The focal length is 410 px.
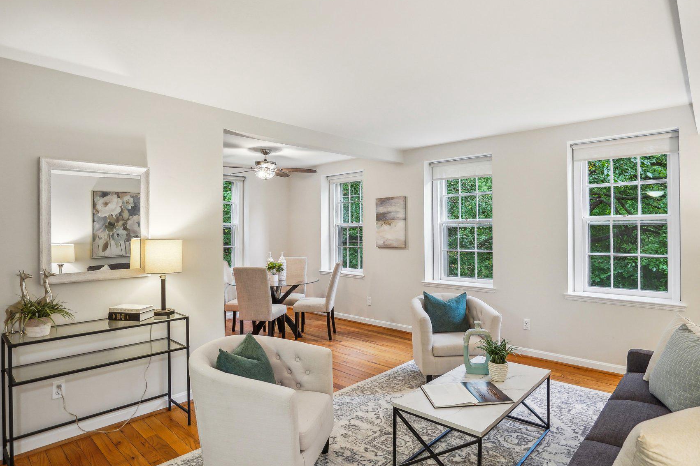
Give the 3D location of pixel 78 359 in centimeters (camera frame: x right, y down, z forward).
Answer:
(-176, 82, 271)

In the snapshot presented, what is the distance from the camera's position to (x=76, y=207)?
2770 millimetres

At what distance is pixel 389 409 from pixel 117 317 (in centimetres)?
205

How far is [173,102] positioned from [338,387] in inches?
107

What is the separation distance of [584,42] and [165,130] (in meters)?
2.87

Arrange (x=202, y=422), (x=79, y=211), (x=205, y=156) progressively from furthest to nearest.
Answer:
(x=205, y=156)
(x=79, y=211)
(x=202, y=422)

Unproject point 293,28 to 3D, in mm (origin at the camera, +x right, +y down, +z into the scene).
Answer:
(-294, -1065, 2144)

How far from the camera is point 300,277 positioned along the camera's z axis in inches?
240

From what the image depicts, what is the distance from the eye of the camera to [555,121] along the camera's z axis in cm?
399

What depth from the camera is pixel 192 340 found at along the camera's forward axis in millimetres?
3330

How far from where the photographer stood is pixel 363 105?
3504 millimetres

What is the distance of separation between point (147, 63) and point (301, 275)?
3.96 meters

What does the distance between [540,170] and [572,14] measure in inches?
98.7

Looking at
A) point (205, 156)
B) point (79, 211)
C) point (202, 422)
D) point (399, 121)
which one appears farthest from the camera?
point (399, 121)

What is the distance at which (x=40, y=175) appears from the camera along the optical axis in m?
2.60

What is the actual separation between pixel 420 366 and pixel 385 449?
1.10 m

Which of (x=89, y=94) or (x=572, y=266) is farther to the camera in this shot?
(x=572, y=266)

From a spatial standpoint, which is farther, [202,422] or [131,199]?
[131,199]

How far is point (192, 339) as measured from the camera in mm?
3328

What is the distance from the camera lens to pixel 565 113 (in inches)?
146

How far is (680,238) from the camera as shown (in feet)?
11.9

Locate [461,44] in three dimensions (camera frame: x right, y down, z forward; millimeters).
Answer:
(629, -1065, 2326)

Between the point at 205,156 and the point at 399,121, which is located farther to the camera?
the point at 399,121
